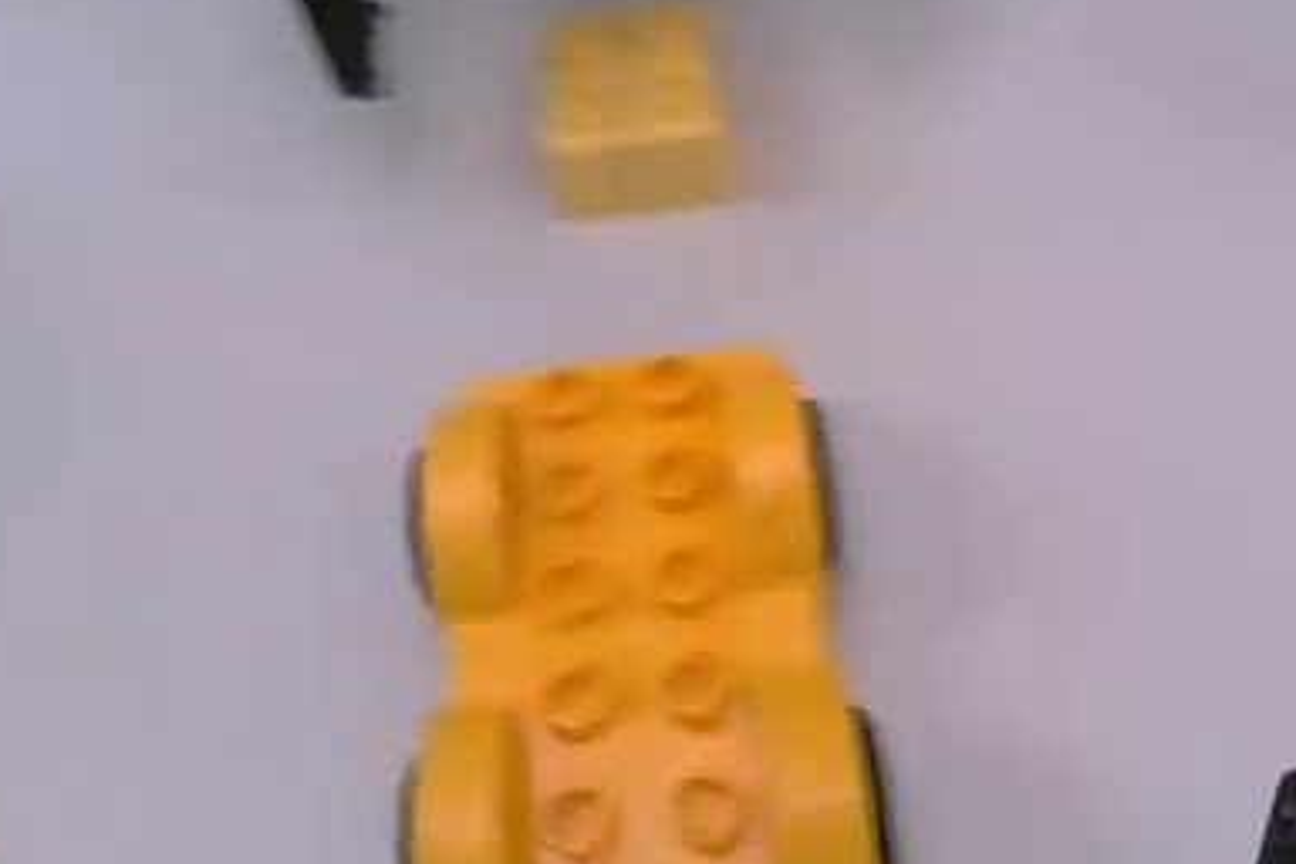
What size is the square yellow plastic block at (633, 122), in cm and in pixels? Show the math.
Physical size ≈ 3.8 cm
Endpoints: (620, 12), (644, 210)
Size in the image = sqrt((644 - 620)^2 + (210 - 12)^2) = 199 px
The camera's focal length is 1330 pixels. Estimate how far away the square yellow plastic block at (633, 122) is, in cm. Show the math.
Depth = focal length * physical size / size in the image = 1330 * 3.8 / 199 = 25.4 cm
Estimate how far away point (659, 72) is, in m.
0.242
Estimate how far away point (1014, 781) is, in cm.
18.4
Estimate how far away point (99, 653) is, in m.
0.214
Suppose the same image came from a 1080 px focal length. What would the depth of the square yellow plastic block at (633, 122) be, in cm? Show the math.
Depth = focal length * physical size / size in the image = 1080 * 3.8 / 199 = 20.6 cm
